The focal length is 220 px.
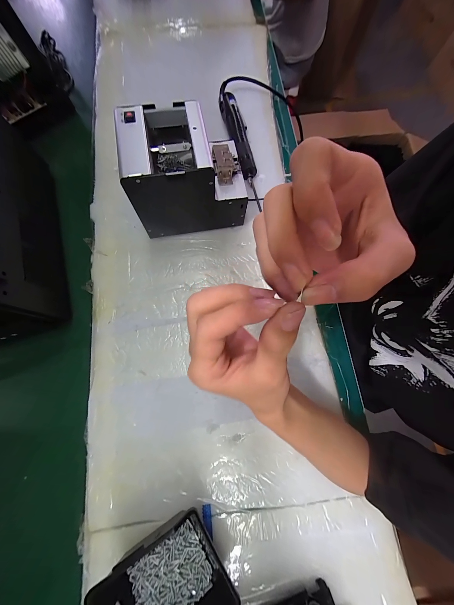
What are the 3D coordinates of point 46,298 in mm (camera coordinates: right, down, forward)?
(-281, -6, 342)

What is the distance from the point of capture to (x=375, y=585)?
295mm

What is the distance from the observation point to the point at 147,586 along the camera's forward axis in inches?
10.89

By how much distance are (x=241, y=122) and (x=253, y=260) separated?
0.296m

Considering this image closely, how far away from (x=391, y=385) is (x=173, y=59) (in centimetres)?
88.1

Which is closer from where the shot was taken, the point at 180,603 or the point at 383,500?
the point at 383,500

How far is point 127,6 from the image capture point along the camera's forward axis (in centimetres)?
59.0

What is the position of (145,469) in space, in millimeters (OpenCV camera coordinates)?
(-119, 246, 322)

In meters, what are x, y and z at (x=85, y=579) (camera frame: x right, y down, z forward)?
(-0.187, 0.367, 0.290)

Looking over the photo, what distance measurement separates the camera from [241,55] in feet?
1.770

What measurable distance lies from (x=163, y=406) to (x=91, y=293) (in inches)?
9.40

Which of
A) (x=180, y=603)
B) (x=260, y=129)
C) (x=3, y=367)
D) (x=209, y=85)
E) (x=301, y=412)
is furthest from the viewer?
(x=209, y=85)

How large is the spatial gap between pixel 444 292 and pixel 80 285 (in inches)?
20.71

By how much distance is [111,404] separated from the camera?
343 mm

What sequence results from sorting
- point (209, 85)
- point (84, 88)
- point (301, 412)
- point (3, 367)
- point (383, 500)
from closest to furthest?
point (301, 412) < point (383, 500) < point (3, 367) < point (84, 88) < point (209, 85)

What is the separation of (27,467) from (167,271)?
2.532ft

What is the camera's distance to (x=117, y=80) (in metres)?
0.543

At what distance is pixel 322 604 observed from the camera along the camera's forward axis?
0.269m

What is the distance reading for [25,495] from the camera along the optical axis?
592 mm

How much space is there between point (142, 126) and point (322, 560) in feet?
2.111

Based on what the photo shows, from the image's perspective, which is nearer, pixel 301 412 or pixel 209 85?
pixel 301 412

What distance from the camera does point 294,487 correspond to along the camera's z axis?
1.049 feet
